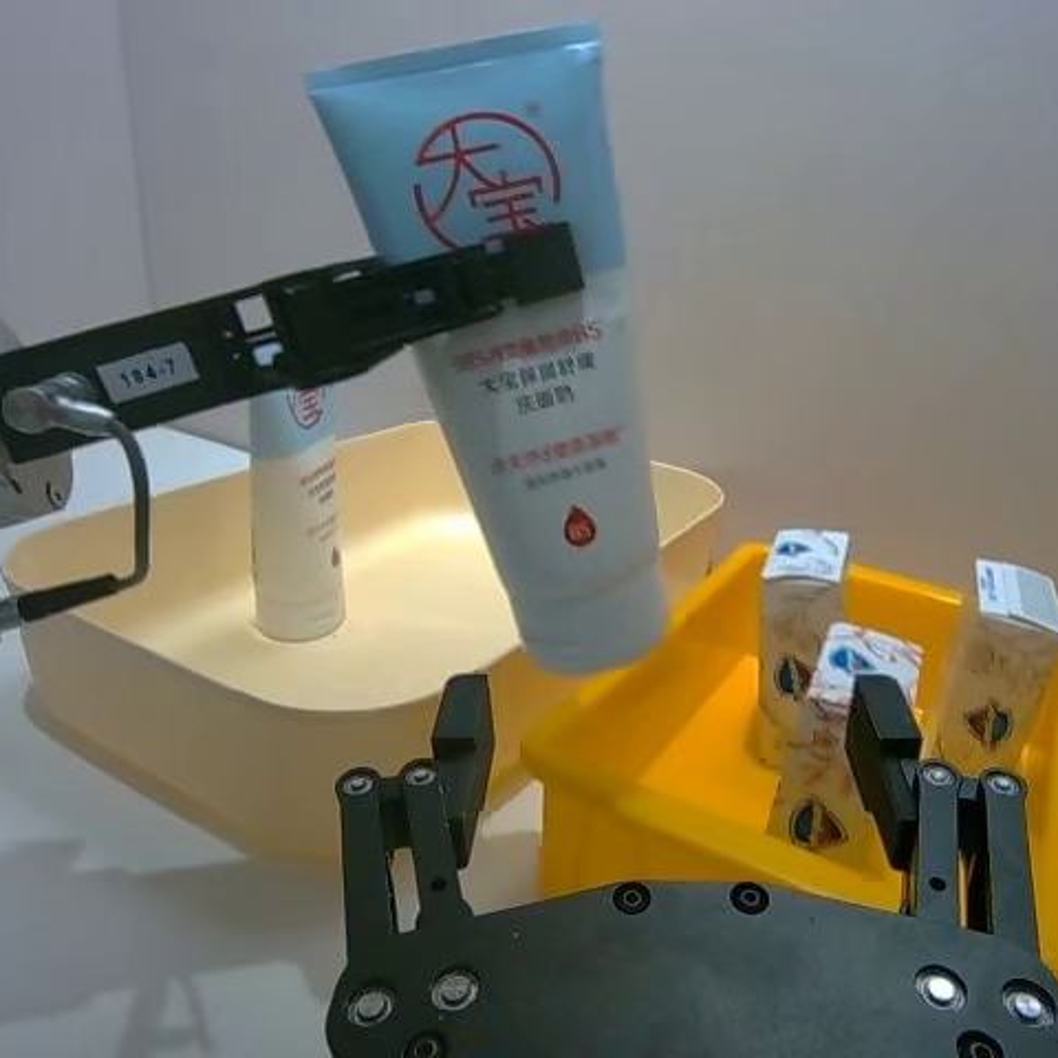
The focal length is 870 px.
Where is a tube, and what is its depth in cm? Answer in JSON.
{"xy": [470, 144], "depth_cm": 21.5}
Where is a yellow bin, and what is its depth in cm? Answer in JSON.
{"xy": [675, 704], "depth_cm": 41.5}
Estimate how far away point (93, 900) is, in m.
0.31
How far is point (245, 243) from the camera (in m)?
0.72
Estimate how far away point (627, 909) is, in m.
0.12
